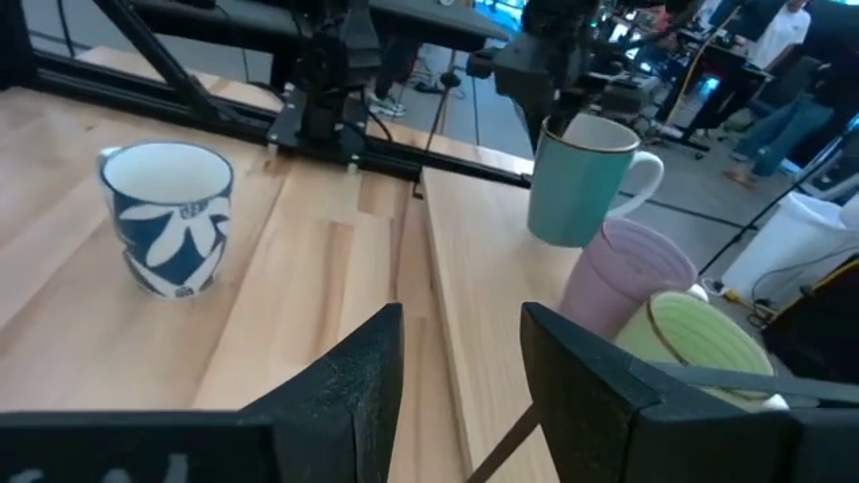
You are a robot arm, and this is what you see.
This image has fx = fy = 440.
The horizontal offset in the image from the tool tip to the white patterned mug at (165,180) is 22.1 cm left.
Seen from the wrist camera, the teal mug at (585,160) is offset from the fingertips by 13.2 cm right.
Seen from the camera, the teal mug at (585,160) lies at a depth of 39.2 cm.
